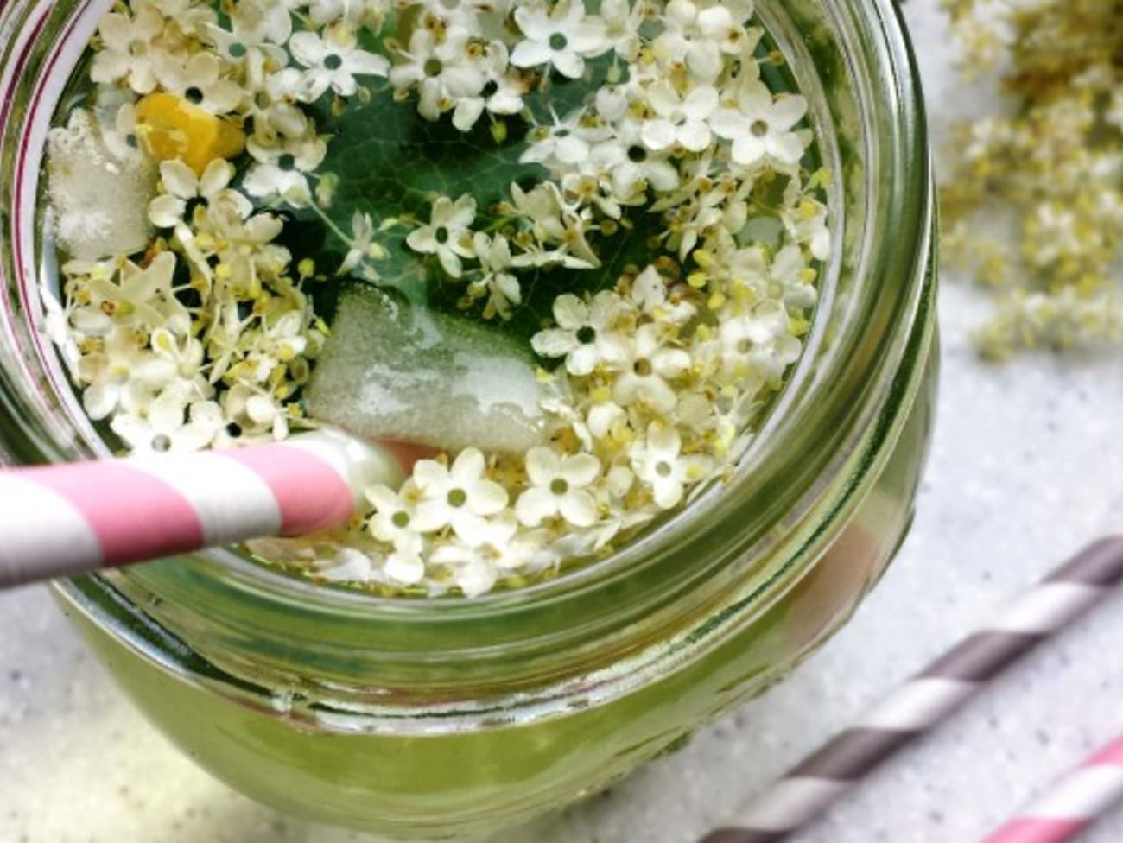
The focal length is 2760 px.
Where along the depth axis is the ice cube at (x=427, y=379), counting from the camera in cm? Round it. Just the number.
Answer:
21
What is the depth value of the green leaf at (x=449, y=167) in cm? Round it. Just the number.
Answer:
22
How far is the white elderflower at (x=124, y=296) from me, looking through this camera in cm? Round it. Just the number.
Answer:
21
